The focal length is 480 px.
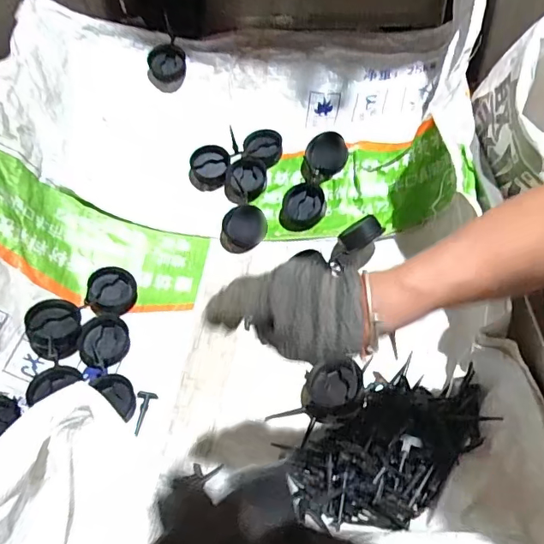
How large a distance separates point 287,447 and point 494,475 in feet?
0.802

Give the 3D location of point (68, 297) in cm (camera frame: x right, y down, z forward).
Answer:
(-32.4, 4.1, 76.8)

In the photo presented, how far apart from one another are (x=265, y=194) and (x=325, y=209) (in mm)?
118

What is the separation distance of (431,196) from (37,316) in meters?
0.644

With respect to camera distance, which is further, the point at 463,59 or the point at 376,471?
the point at 463,59

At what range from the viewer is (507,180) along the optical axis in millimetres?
655

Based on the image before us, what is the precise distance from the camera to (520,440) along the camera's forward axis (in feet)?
1.653

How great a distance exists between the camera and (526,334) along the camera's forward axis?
21.22 inches

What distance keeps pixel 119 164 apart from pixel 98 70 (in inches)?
7.29

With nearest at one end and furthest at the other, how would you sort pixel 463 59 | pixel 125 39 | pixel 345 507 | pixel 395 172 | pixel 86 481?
1. pixel 345 507
2. pixel 86 481
3. pixel 463 59
4. pixel 395 172
5. pixel 125 39

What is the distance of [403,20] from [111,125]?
23.54 inches

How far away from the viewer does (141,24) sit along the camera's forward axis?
36.09 inches

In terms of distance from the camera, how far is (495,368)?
563mm

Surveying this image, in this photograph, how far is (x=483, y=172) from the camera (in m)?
0.691

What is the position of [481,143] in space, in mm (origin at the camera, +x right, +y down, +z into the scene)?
(320, -197, 728)

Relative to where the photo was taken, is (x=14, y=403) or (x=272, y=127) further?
(x=272, y=127)

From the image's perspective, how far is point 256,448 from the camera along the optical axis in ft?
2.048

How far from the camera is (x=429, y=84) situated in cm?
84.8

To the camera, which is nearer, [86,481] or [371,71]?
[86,481]

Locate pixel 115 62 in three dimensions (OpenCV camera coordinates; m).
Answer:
(-0.294, -0.393, 0.900)

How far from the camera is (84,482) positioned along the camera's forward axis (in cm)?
60.3

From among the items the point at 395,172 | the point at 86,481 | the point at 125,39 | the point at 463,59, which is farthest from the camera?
the point at 125,39

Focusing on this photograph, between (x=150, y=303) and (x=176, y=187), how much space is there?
227mm
